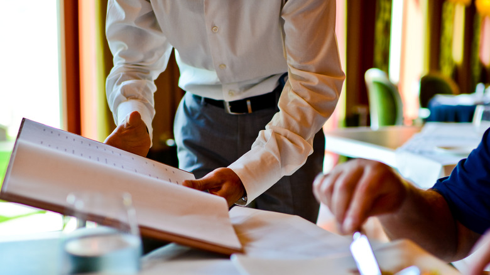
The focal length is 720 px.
Range to the white plate near (x=456, y=149), in m?
=> 4.55 metres
what is distance of point (x=294, y=236) to the camera
Answer in m.
=> 2.58 metres
depth from camera for point (x=238, y=26)
Answer in m.
=> 3.73 metres
Depth of point (x=288, y=104) from the viewer, in m?
=> 3.52 metres
In three-dimensional space, how far apart are point (x=288, y=104) and the white plate near (x=456, y=149), in m?
=> 1.55 metres
